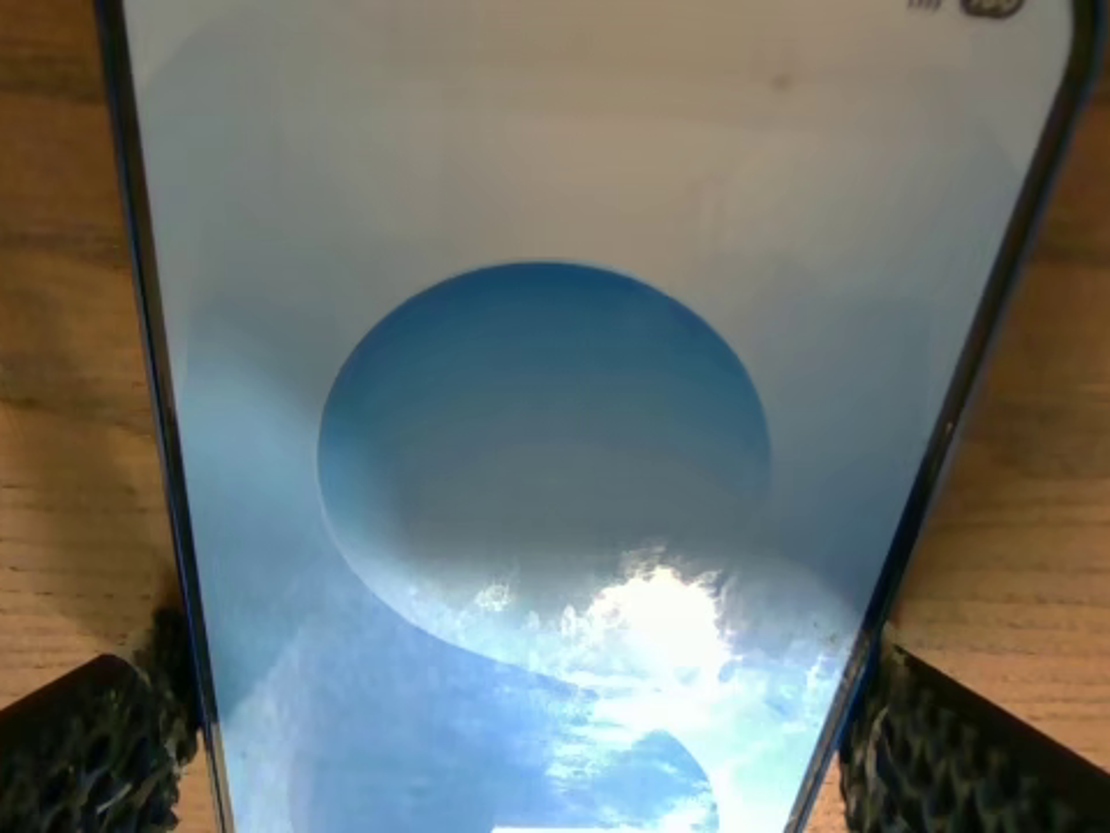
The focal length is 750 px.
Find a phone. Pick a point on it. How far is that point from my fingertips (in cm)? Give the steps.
Where the fingertips would meet: pixel (519, 683), depth ≈ 9.5 cm
Phone: pixel (579, 251), depth ≈ 6.4 cm
Forward = object depth - fingertip depth = 6.4 - 9.5 = -3.1 cm
Right of the fingertips ≈ 0.5 cm
Down from the fingertips ≈ -4.8 cm
Straight-line distance = √(forward² + right² + down²) = √((-3.1)² + 0.5² + (-4.8)²) = 5.7 cm
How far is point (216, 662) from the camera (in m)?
0.087
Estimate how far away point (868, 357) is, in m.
0.068
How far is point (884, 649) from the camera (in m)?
0.090
